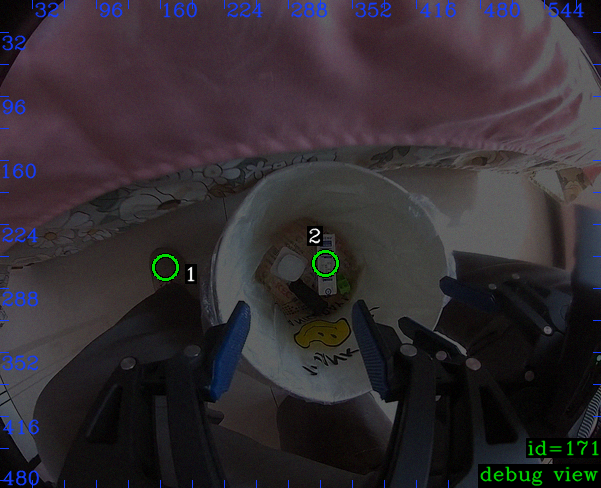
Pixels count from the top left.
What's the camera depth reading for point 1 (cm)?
Point 1 has a depth from the camera of 41.2 centimeters.
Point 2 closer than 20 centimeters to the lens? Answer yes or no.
no
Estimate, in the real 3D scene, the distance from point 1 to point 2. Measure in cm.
A straight line from point 1 to point 2 would be 32.6 centimeters long.
